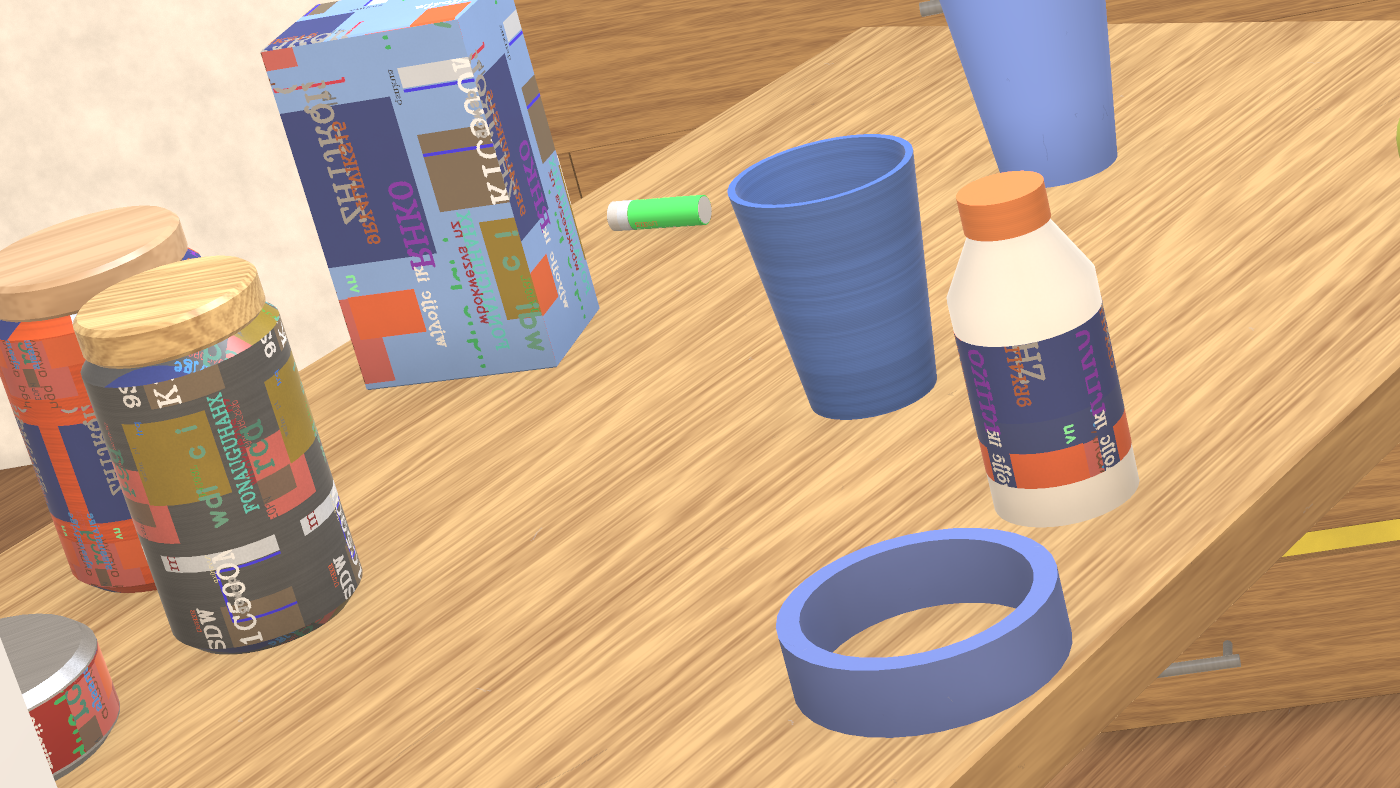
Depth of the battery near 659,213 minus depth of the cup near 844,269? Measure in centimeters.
28.8 centimetres
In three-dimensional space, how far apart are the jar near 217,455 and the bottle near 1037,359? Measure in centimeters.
29.1 centimetres
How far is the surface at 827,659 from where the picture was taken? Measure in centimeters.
90.8 centimetres
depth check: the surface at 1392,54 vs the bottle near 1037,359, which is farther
the surface at 1392,54
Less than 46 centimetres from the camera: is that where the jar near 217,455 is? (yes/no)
no
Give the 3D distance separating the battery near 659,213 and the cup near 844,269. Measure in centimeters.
29.9 centimetres
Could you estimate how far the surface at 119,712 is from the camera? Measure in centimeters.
104.5 centimetres
